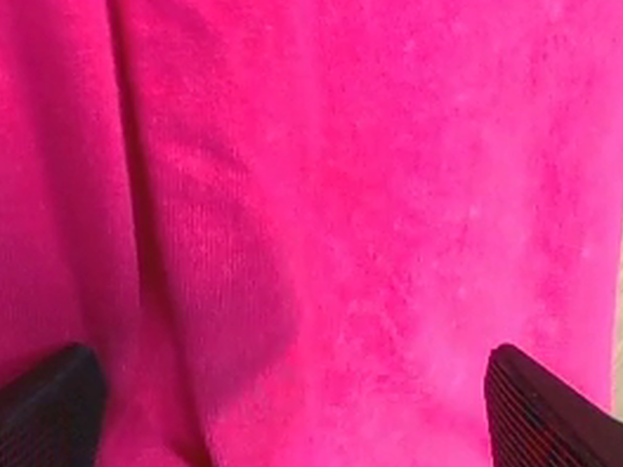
> How far apart are point column 140, row 88 and point column 392, row 189 in real space, point to point (millimeters)?
58 millimetres
> Give the 3D distance separating point column 251, row 293 and point column 425, row 225. Report lengths in millimeters.
43 millimetres
> How far does point column 251, row 293 lie from the point of view of this shot (millimeters)?
153 millimetres
> Could you estimate how far point column 140, row 88 is from the camera (millimeters)?
131 millimetres
> Need depth of point column 329, row 71 from the camera. Report lengths in millimeters.
152 millimetres
> What's the range from the camera to point column 532, row 413 (millimeters)?
113 millimetres
